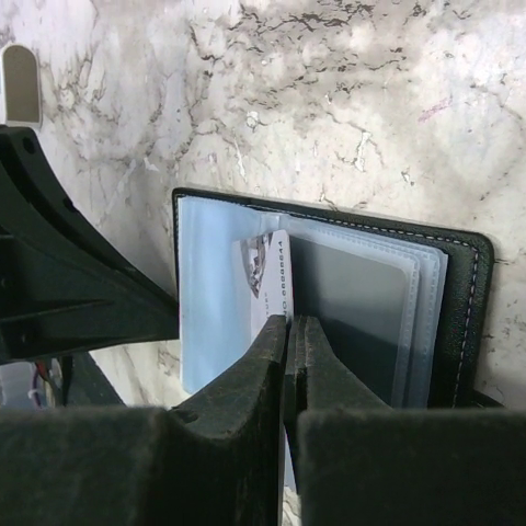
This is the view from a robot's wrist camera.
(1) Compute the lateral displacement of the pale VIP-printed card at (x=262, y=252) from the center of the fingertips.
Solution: 1.2cm left
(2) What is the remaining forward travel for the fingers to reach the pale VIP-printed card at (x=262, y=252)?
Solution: 3.1cm
